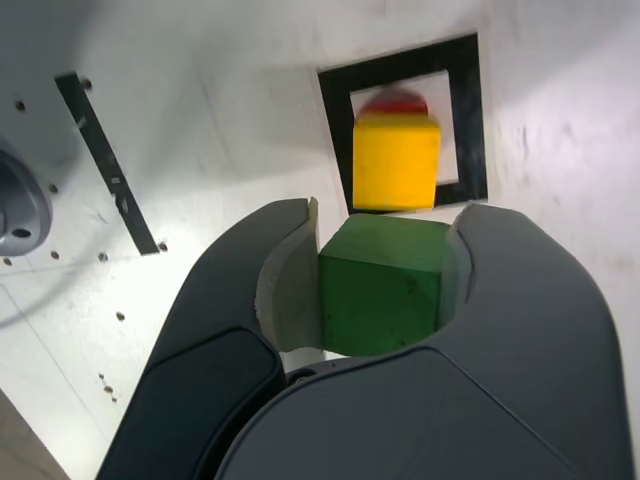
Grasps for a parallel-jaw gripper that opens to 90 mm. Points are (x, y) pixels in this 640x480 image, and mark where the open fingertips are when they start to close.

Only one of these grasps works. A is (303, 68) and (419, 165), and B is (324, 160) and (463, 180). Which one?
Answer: B

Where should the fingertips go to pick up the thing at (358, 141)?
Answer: [[339, 153], [452, 156]]

